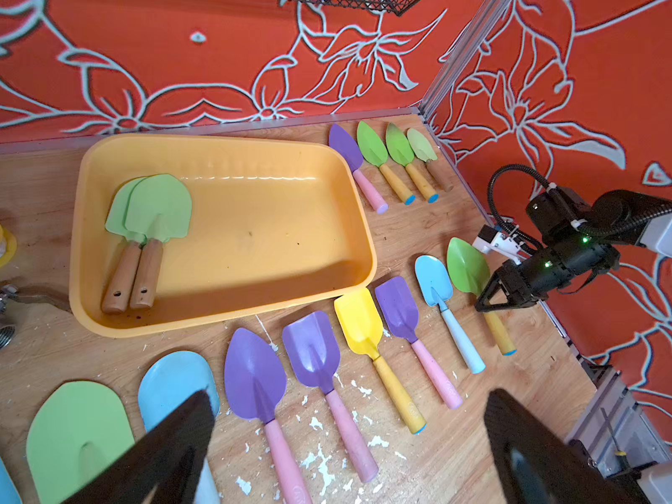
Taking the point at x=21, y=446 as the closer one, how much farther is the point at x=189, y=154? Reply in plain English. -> It's 130 mm deeper.
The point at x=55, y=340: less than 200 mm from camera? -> nope
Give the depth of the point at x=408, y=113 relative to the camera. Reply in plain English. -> Around 768 mm.
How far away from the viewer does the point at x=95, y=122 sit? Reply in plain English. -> Maybe 437 mm.
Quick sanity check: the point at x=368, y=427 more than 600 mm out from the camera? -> nope
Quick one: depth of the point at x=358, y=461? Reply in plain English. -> Around 350 mm.
